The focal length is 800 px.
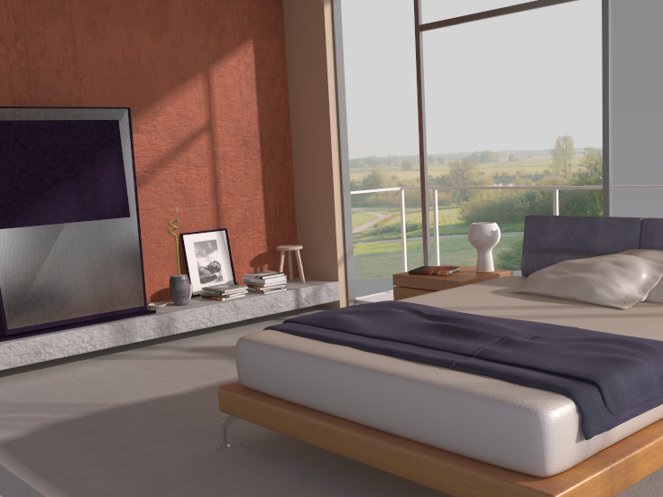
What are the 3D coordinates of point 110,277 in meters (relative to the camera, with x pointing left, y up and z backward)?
(1.65, -0.22, -6.05)

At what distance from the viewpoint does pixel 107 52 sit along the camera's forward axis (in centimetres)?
645

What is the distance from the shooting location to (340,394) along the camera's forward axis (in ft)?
10.8

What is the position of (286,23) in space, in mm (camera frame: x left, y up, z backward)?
(416, 2084, -7521)

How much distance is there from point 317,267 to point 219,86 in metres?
1.87

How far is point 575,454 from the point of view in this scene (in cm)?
266

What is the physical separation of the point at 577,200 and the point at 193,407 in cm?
2148

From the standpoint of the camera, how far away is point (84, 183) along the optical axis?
593cm

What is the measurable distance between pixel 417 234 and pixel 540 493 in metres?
22.0

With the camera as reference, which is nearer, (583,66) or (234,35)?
(234,35)

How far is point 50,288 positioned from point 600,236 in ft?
12.4

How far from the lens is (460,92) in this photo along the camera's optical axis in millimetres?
23917

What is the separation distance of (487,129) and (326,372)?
70.9 ft

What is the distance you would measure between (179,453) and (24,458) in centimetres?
78

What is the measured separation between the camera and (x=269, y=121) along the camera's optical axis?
24.6 feet

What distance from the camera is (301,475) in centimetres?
356

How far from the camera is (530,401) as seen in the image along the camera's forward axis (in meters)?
2.65

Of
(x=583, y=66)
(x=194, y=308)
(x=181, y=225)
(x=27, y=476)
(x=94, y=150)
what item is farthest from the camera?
(x=583, y=66)

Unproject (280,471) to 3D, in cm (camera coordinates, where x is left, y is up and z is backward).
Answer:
(23, -102, -363)

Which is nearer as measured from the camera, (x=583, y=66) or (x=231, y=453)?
(x=231, y=453)

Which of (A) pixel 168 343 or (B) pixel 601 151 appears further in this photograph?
(B) pixel 601 151

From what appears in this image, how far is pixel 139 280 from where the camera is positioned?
6195mm

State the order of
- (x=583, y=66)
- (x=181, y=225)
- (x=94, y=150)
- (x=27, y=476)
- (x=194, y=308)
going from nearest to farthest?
(x=27, y=476) → (x=94, y=150) → (x=194, y=308) → (x=181, y=225) → (x=583, y=66)
